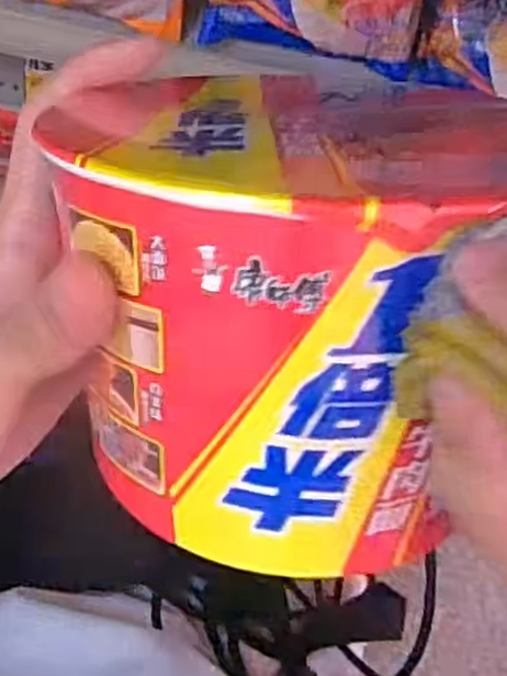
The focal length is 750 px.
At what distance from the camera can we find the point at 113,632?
37.7 centimetres

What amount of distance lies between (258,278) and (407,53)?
442 mm

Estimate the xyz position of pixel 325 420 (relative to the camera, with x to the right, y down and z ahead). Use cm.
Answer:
(1.5, 1.7, 17.6)

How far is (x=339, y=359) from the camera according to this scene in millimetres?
167

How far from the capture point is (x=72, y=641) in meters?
0.371

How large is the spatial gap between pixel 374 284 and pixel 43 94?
13.0cm

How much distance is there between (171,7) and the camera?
0.504m

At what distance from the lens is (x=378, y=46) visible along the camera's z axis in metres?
0.525

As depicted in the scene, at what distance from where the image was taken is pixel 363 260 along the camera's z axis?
15.3 centimetres

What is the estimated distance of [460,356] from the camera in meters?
0.151

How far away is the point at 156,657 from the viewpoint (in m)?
0.355

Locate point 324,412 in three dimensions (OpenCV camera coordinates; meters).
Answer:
(0.014, 0.015, 0.174)

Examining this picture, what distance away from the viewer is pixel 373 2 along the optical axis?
1.651 feet

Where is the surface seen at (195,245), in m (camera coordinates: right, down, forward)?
(-0.013, -0.020, 0.156)

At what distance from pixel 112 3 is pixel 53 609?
1.270 feet

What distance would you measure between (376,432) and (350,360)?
22 mm
